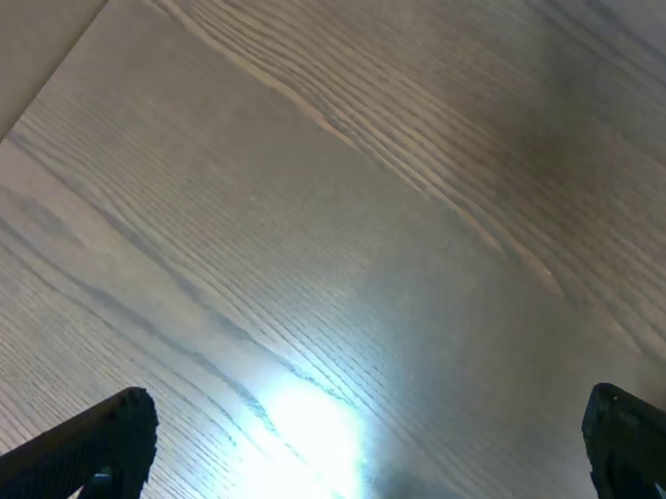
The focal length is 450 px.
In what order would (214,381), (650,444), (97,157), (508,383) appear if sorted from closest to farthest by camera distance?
(650,444) < (508,383) < (214,381) < (97,157)

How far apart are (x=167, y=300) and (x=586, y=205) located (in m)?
0.381

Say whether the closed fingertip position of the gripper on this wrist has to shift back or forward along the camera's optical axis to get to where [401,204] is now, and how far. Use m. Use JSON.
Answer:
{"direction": "forward", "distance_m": 0.301}

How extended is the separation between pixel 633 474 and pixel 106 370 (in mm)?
440

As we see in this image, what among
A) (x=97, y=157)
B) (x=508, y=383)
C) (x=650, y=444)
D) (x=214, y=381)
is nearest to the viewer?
(x=650, y=444)

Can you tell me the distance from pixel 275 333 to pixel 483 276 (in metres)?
0.189

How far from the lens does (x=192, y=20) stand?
17.33 inches

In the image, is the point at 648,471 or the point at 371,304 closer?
the point at 648,471

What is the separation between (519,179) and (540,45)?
12.4cm

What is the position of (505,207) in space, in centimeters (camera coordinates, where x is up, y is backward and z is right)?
(3.7, -38.3, 15.0)

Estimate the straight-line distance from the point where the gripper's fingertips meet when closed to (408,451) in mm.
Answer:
321

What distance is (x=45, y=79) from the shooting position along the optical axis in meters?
0.457

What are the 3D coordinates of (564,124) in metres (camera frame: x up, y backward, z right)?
(0.110, -0.381, 0.202)

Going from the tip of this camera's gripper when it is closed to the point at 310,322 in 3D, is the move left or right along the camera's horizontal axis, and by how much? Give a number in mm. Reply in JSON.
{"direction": "left", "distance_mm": 24}

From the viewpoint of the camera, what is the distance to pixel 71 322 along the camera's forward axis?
1.419ft

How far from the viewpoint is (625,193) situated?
1.210 ft

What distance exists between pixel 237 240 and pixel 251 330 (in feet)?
0.270

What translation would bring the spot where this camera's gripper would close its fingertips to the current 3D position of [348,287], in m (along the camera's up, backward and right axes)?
(0.000, -0.302, 0.010)

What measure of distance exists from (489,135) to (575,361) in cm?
20.7

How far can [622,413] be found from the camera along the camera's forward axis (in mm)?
79

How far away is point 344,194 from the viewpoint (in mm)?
404

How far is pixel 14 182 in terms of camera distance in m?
0.453

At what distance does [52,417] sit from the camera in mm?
428

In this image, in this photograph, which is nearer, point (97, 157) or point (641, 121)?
point (641, 121)

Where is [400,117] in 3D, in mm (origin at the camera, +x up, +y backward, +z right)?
(119, -403, 61)

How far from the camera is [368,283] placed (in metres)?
0.395

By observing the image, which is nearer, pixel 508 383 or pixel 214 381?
pixel 508 383
